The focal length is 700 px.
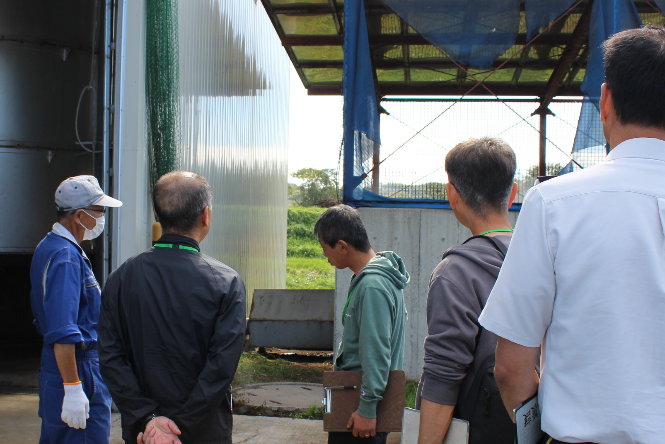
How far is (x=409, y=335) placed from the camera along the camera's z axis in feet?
23.6

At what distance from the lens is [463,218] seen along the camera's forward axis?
2270 millimetres

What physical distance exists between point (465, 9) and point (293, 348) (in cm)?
496

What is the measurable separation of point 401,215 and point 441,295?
529 centimetres

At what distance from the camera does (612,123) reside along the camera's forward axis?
1.70m

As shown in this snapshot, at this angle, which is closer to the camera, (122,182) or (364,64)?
(122,182)

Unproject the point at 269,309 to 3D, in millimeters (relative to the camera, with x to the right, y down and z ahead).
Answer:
(-931, 1285, 10154)

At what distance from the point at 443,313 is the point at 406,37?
8423 mm

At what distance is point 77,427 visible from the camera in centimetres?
289

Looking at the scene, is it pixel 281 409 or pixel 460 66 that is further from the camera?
pixel 460 66

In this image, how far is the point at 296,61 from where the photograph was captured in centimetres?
1191

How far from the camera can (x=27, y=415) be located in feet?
19.0

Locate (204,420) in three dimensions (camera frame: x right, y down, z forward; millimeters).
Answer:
(-435, 674, 2316)

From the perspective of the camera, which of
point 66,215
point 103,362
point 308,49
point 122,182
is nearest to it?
point 103,362

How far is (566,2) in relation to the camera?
299 inches

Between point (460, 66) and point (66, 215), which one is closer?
point (66, 215)

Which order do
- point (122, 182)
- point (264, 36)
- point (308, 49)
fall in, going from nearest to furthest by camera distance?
1. point (122, 182)
2. point (308, 49)
3. point (264, 36)

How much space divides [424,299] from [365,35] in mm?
2831

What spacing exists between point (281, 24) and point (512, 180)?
27.7 ft

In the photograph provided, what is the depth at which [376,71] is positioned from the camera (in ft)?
37.7

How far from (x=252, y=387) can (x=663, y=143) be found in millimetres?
6298

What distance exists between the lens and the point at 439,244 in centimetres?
728

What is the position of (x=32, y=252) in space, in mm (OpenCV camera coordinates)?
(-3634, 364, 8165)
